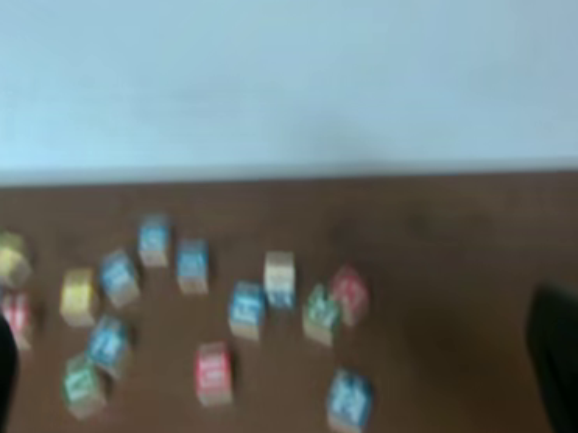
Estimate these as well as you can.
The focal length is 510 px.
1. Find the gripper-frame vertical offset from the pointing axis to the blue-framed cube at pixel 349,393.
down by 11.6 in
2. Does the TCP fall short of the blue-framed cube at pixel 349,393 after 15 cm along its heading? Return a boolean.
true
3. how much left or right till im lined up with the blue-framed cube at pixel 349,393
right by 3.2 in
